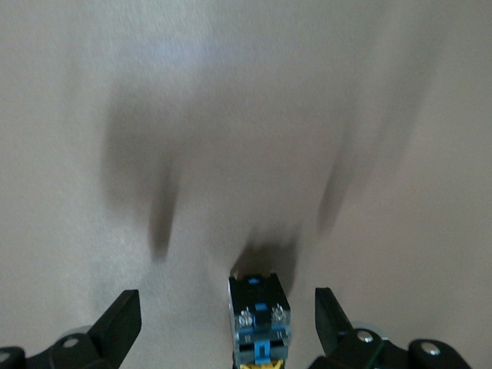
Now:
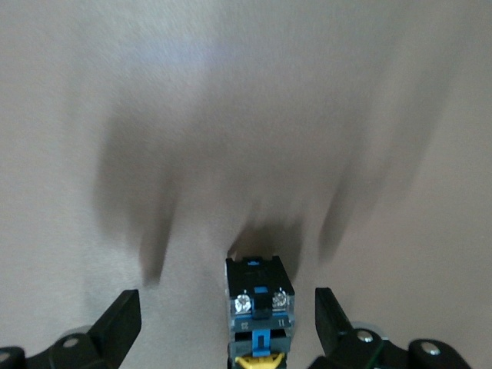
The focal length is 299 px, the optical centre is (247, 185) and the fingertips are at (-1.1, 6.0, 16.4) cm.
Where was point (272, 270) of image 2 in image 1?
[270, 288]
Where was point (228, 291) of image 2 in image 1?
[232, 307]
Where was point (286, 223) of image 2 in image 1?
[282, 244]
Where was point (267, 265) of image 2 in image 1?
[265, 282]
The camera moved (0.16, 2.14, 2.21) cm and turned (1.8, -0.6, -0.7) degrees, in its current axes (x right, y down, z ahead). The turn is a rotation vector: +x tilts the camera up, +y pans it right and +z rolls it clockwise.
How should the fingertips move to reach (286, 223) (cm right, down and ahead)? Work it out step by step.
In image 1: (282, 244)
Lens distortion: small
Corrected for the turn = (282, 244) rotated by (-1.8, 0.6, 0.7) degrees = (285, 254)
Parallax in y = 254 − 223 = 31 px
Pixels from centre = 254 − 185 = 69 px
Depth = (focal length × move down − pixels from centre × move ahead) ÷ parallax = (299 × 2.14 − 69 × 2.21) ÷ 31 = (639.86 − 152.49) ÷ 31 = 487.37 ÷ 31 = 15.7 cm
Right of the camera = (x − centre x) × depth ÷ focal length = (286 − 247) × 15.7 ÷ 299 = 2.0 cm
Down from the camera = (y − centre y) × depth ÷ focal length = (223 − 185) × 15.7 ÷ 299 = 2.0 cm
From the fingertips = (right, down, depth) − fingertips = (2.0, 2.0, 15.7) − (-1.1, 6.0, 16.4) = (3.1, -4.0, -0.7) cm
Between the fingers? no
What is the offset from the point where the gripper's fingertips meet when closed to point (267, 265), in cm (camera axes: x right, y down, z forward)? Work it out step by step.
In image 1: (265, 282)
Lens distortion: small
Corrected for the turn = (265, 282) rotated by (-1.8, 0.6, 0.7) degrees = (267, 293)
Parallax in y = 293 − 265 = 28 px
Pixels from centre = 293 − 185 = 108 px
Depth = (focal length × move down − pixels from centre × move ahead) ÷ parallax = (299 × 2.14 − 108 × 2.21) ÷ 28 = (639.86 − 238.68) ÷ 28 = 401.18 ÷ 28 = 14.3 cm
Right of the camera = (x − centre x) × depth ÷ focal length = (267 − 247) × 14.3 ÷ 299 = 1.0 cm
Down from the camera = (y − centre y) × depth ÷ focal length = (265 − 185) × 14.3 ÷ 299 = 3.8 cm
From the fingertips = (right, down, depth) − fingertips = (1.0, 3.8, 14.3) − (-1.1, 6.0, 16.4) = (2.1, -2.2, -2.1) cm
Between the fingers? no
